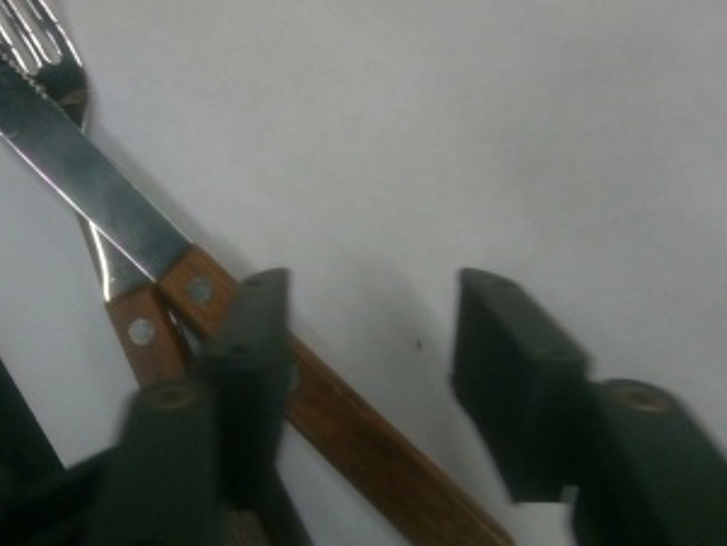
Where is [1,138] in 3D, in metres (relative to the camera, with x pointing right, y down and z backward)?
(-0.097, -0.036, -0.134)

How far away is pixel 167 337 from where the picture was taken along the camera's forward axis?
114mm

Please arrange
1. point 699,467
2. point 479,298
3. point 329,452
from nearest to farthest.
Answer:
1. point 699,467
2. point 479,298
3. point 329,452

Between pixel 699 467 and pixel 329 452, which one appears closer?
pixel 699 467

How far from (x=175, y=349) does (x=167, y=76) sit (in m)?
0.075

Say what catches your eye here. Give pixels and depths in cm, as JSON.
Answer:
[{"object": "wooden-handled knife", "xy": [177, 274], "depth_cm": 12.5}, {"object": "fork", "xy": [42, 44], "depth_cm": 13.6}]

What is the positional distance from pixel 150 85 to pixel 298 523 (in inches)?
4.66

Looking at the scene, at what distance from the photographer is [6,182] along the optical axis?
132 millimetres

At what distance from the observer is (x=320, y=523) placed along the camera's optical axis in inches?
4.96

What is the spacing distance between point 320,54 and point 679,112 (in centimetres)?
9.4

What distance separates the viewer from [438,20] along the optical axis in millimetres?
141

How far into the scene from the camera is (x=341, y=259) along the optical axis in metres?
0.133

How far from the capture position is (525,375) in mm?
75

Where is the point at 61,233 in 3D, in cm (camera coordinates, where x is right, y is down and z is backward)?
(-7.9, -1.0, -13.1)

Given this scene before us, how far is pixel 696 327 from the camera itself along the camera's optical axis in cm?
13.3

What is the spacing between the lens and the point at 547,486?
0.257 feet

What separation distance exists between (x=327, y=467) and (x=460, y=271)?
61mm

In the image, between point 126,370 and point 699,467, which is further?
point 126,370
